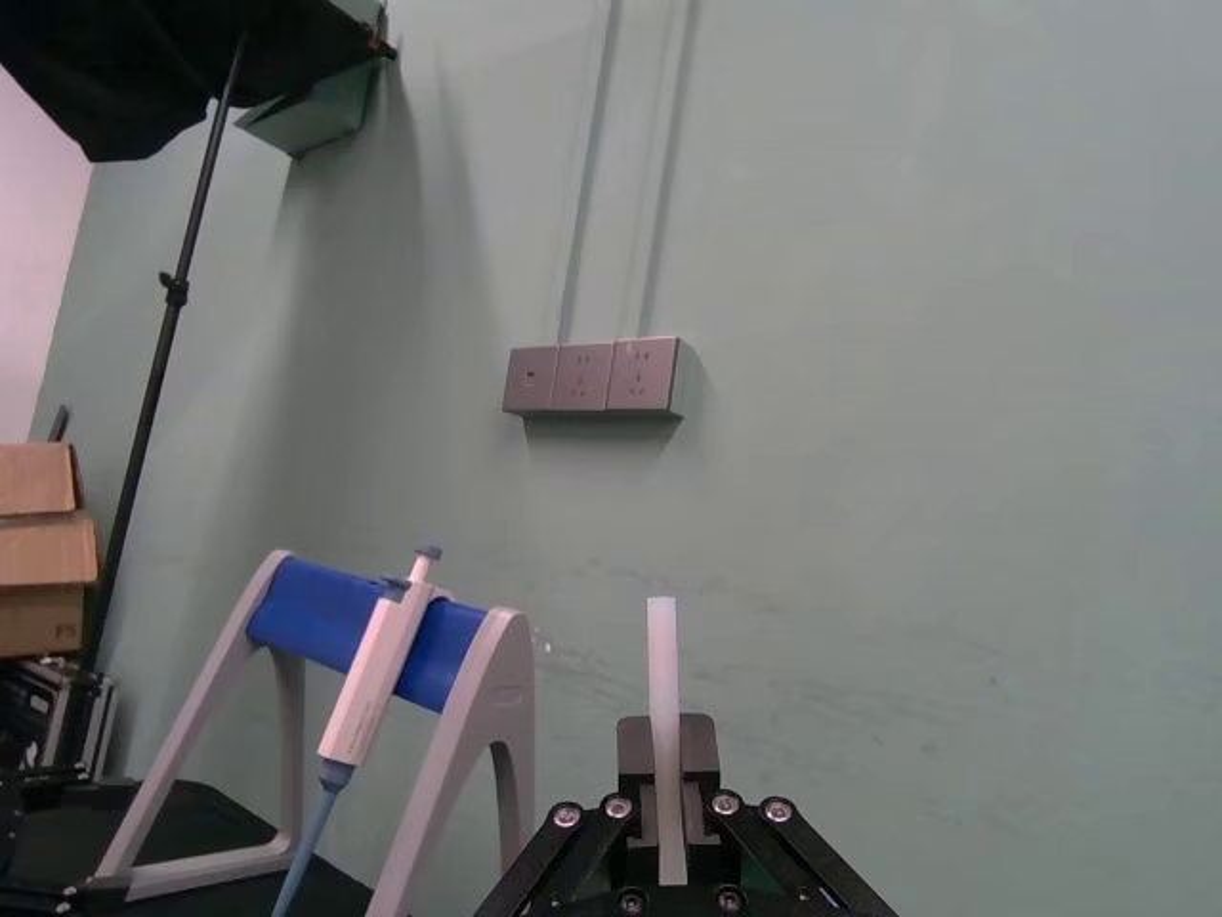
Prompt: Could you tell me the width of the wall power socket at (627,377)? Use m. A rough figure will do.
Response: 0.09 m

